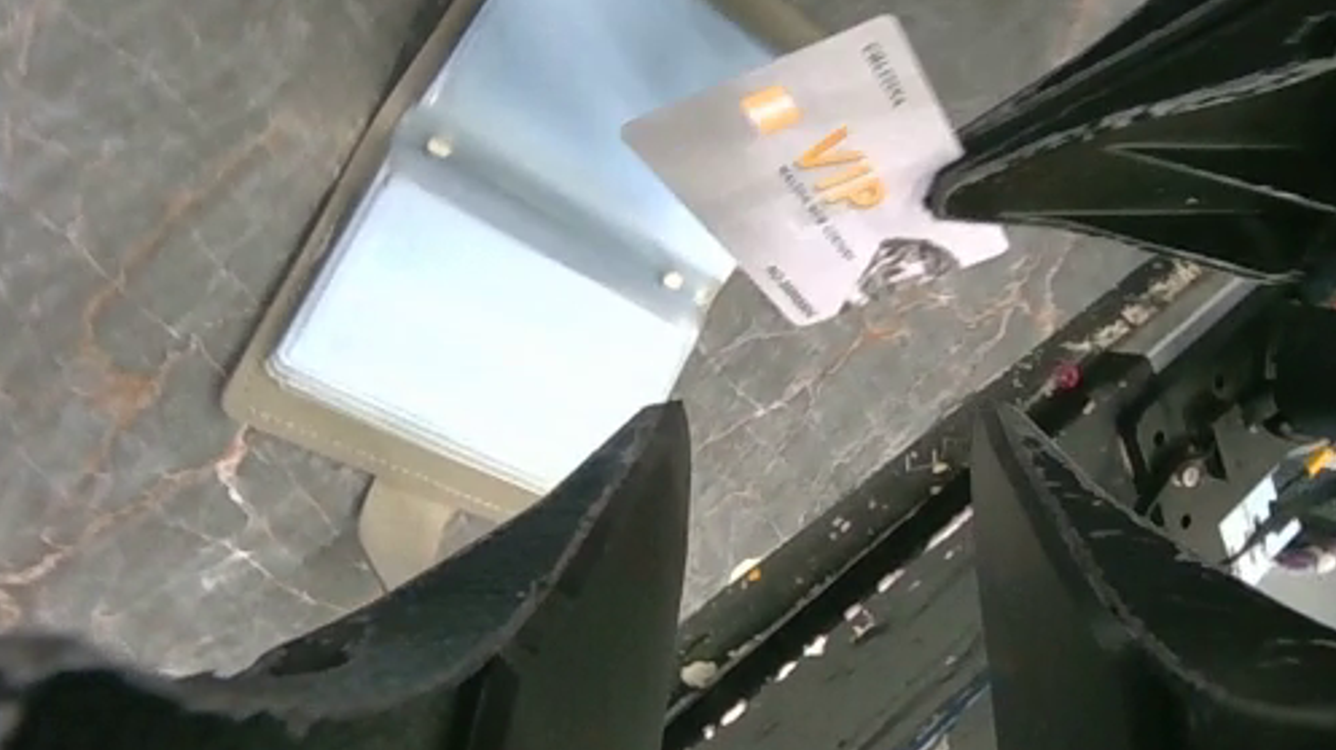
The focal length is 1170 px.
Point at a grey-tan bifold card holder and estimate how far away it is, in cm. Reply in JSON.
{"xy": [504, 278], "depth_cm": 29.0}
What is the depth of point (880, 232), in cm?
23.9
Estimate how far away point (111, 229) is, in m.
0.250
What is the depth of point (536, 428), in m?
0.300
